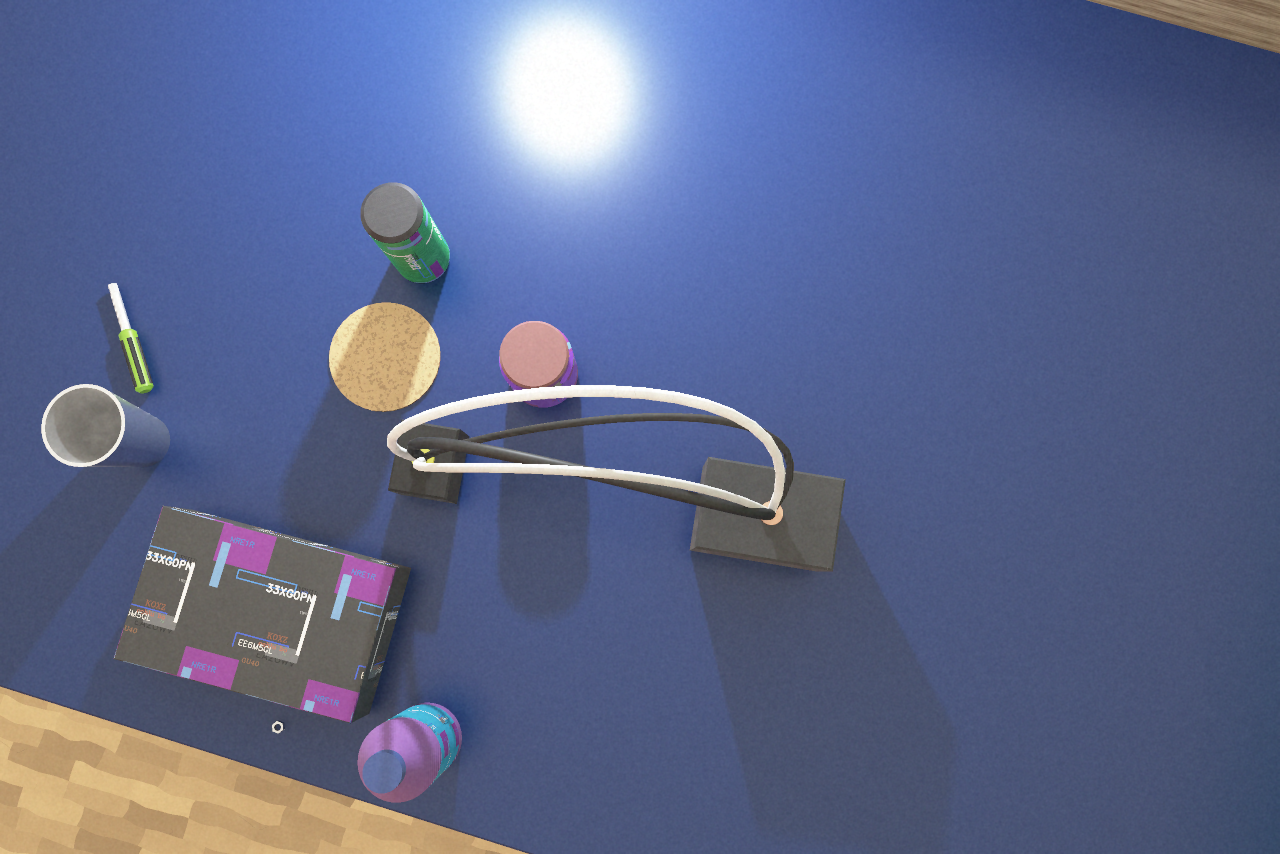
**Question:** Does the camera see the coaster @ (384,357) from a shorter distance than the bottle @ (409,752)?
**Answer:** No.

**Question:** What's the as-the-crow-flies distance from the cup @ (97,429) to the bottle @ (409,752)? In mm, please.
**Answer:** 422 millimeters.

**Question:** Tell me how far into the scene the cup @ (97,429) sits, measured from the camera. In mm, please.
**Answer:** 964 millimeters.

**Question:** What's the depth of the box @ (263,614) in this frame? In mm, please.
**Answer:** 917 millimeters.

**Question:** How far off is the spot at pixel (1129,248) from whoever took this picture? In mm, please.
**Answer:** 1025 millimeters.

